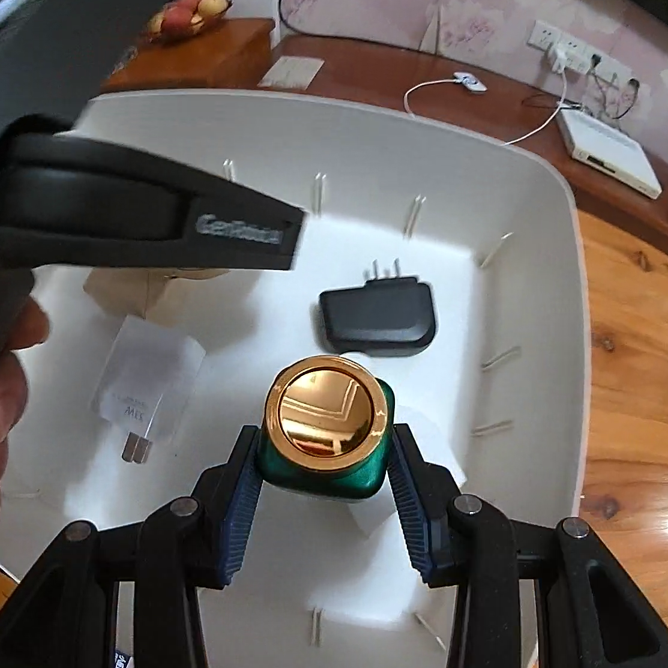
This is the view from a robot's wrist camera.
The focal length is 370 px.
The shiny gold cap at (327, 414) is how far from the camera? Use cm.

9.2

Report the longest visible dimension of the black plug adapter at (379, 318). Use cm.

5.7

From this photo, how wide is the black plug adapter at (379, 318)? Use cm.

4.0

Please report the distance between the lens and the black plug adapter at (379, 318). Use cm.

17.9

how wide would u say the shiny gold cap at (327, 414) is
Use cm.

3.1

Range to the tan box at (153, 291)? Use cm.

18.1

